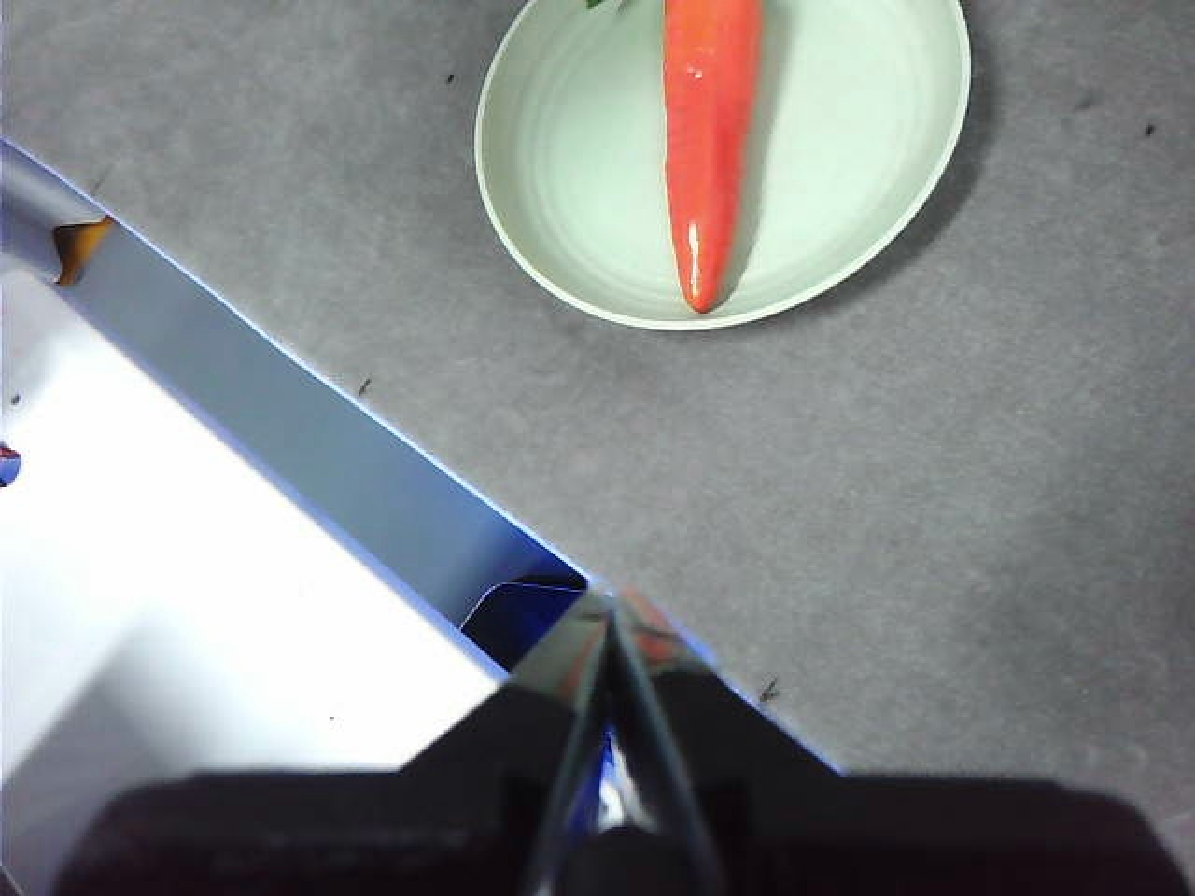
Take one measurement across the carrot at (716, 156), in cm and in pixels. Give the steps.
Actual span ≈ 3.2 cm
Endpoints: (665, 155), (745, 157)
Span in the image = √((745 - 665)² + (157 - 155)²) = 80 px
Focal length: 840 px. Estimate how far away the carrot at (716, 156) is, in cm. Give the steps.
Depth = focal length × actual span / span in the image = 840 × 3.2 / 80 = 33.6 cm
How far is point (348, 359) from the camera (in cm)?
38.5
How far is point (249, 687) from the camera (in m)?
0.364
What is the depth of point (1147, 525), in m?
0.277
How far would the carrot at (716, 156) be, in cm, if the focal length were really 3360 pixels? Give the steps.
Depth = focal length × actual span / span in the image = 3360 × 3.2 / 80 = 134.4 cm
